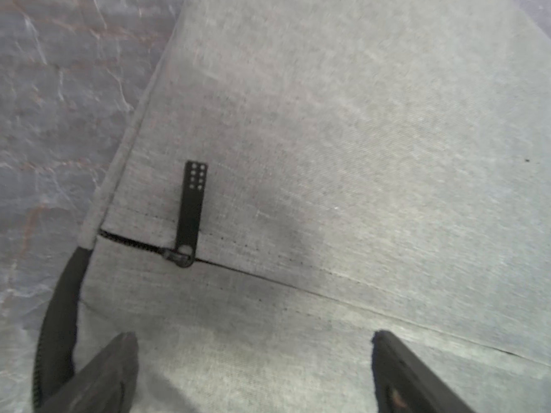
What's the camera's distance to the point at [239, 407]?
12.8 cm, roughly.
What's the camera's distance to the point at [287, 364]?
13.9 cm, roughly.
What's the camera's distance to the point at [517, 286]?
19.9 cm, roughly.
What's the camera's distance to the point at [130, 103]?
12.5 cm, roughly.
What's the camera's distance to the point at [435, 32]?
17.9 cm, roughly.
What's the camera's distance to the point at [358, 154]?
14.8 cm, roughly.
